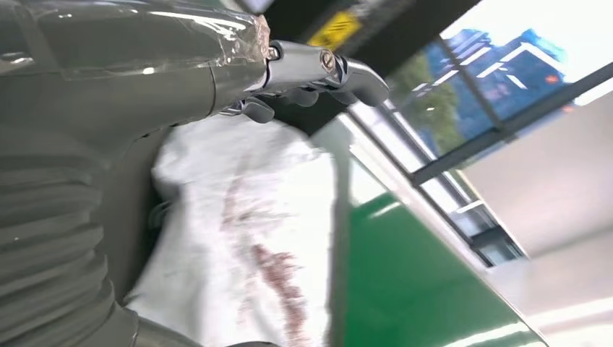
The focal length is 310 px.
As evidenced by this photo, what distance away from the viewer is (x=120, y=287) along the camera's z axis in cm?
23.6

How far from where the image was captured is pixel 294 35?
35.1 cm
